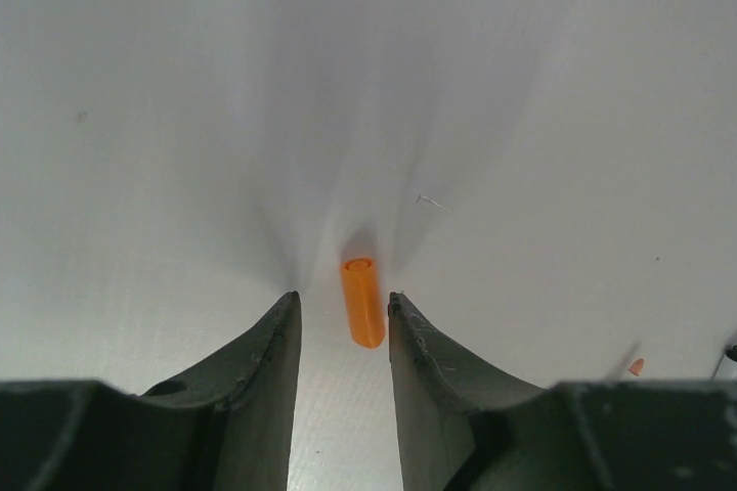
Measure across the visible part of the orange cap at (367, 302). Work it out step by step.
Real span ≈ 1.2 cm
Endpoints: (346, 306), (379, 300)
Span in the image = √((379 − 346)² + (306 − 300)²) = 34 px
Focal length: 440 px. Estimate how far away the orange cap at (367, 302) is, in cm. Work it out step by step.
Distance = focal length × real span ÷ span in the image = 440 × 1.2 ÷ 34 = 15.5 cm
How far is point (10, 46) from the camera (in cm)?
11.0
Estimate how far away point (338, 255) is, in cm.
14.8
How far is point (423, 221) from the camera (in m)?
0.15
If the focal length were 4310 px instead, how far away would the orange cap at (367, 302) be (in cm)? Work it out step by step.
Distance = focal length × real span ÷ span in the image = 4310 × 1.2 ÷ 34 = 152.1 cm
